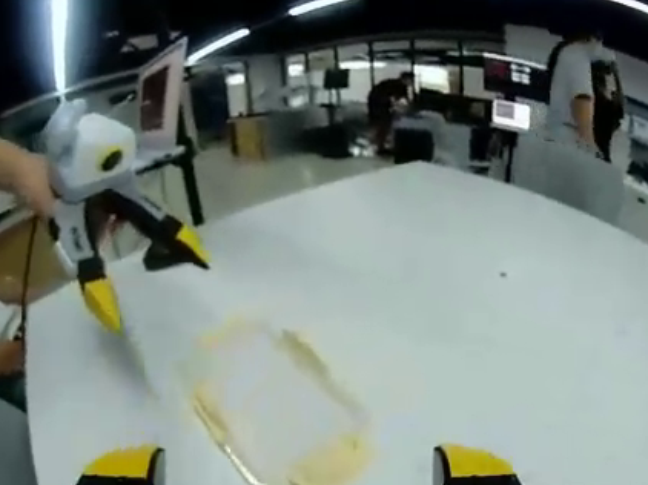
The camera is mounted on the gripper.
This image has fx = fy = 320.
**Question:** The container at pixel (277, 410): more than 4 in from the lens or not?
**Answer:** Yes

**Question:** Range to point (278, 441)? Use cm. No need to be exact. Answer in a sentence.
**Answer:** In camera coordinates, point (278, 441) has a depth of 21 cm.

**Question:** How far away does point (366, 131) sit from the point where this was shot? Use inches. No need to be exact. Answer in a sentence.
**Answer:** The z-distance from the camera to point (366, 131) is 182 in.

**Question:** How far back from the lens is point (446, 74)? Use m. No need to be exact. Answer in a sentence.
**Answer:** Looking through the camera, point (446, 74) is about 4.03 m away.

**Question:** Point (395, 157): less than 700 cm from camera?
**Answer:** Yes

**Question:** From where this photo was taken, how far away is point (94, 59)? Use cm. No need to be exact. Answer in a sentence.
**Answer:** The distance from the camera to point (94, 59) is 360 cm.

